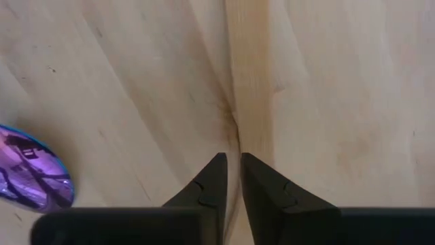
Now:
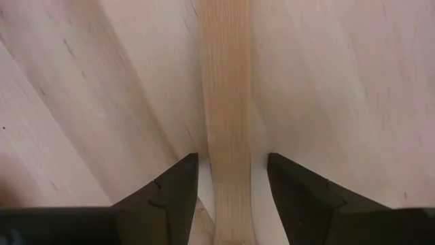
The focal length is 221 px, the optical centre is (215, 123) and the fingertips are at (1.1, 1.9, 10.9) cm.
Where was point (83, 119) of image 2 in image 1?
[142, 61]
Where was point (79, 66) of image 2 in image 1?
[140, 8]
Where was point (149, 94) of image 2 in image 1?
[204, 34]
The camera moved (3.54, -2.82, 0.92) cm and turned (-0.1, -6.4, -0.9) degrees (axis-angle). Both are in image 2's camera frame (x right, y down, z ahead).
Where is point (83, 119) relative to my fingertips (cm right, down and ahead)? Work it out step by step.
Same point in image 1: (142, 61)
Lens distortion: small
With the camera's turn undone = (142, 61) rotated by (0.1, 6.4, 0.9) degrees = (169, 62)
Parallax in x = 169 - 83 = 86 px
Pixels from centre = 169 - 215 = -46 px
Depth = (focal length * move right - pixels from centre * move ahead) / parallax = (221 * 3.54 - (-46) * 0.92) / 86 = (782.34 - (-42.32)) / 86 = 824.66 / 86 = 9.6 cm
Right of the camera = (x - centre x) * depth / focal length = (83 - 215) * 9.6 / 221 = -5.7 cm
Down from the camera = (y - centre y) * depth / focal length = (119 - 123) * 9.6 / 221 = -0.2 cm
From the fingertips = (right, down, depth) - fingertips = (-5.7, -0.2, 9.6) - (1.1, 1.9, 10.9) = (-6.8, -2.1, -1.3) cm
Between the fingers? no
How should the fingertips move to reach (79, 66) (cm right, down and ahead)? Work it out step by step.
Same point in image 1: (140, 8)
Lens distortion: small
With the camera's turn undone = (140, 8) rotated by (0.1, 6.4, 0.9) degrees = (168, 10)
Parallax in x = 168 - 79 = 89 px
Pixels from centre = 168 - 215 = -47 px
Depth = (focal length * move right - pixels from centre * move ahead) / parallax = (221 * 3.54 - (-47) * 0.92) / 89 = (782.34 - (-43.24)) / 89 = 825.58 / 89 = 9.3 cm
Right of the camera = (x - centre x) * depth / focal length = (79 - 215) * 9.3 / 221 = -5.7 cm
Down from the camera = (y - centre y) * depth / focal length = (66 - 123) * 9.3 / 221 = -2.4 cm
From the fingertips = (right, down, depth) - fingertips = (-5.7, -2.4, 9.3) - (1.1, 1.9, 10.9) = (-6.8, -4.3, -1.6) cm
Between the fingers? no
